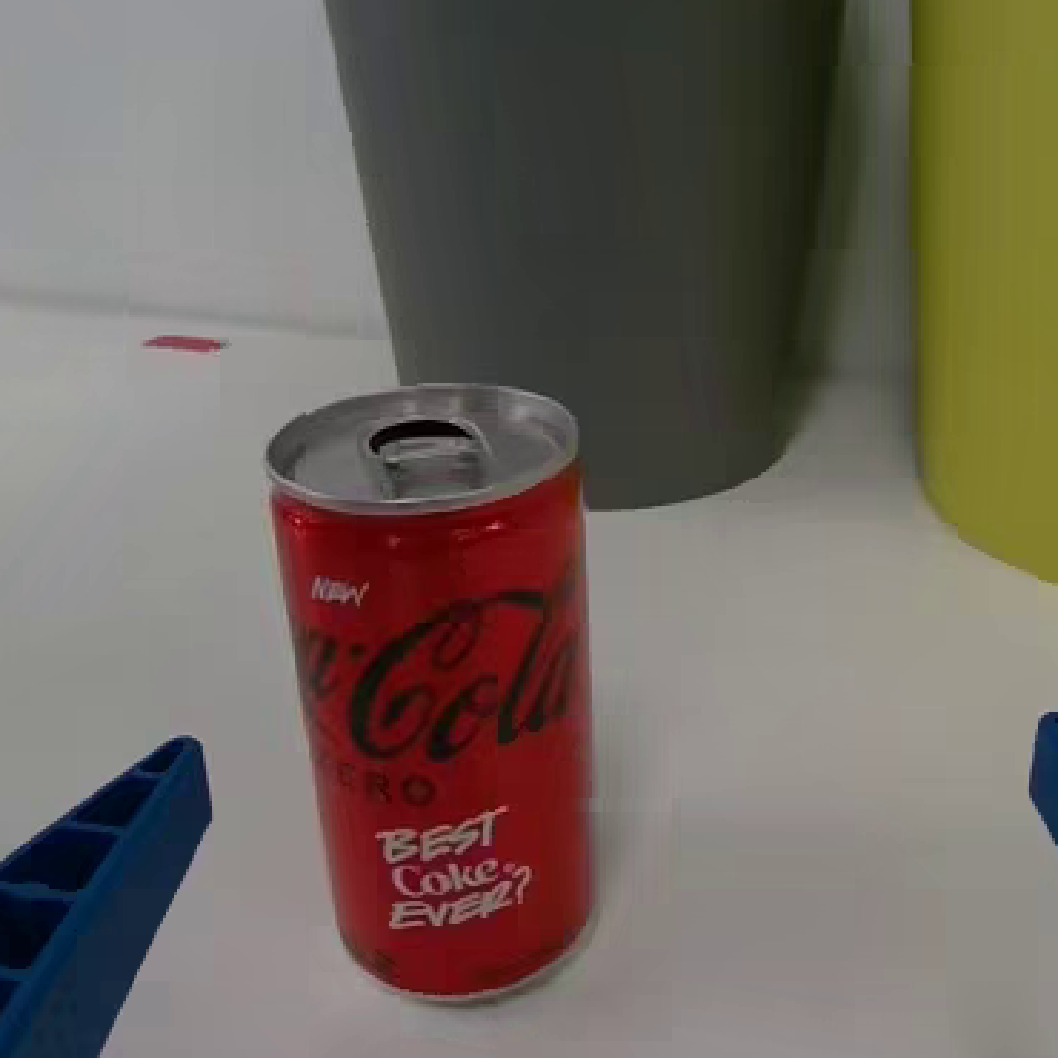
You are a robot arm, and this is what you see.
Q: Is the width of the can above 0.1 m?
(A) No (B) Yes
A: A
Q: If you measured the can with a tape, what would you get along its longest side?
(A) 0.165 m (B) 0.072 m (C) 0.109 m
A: C
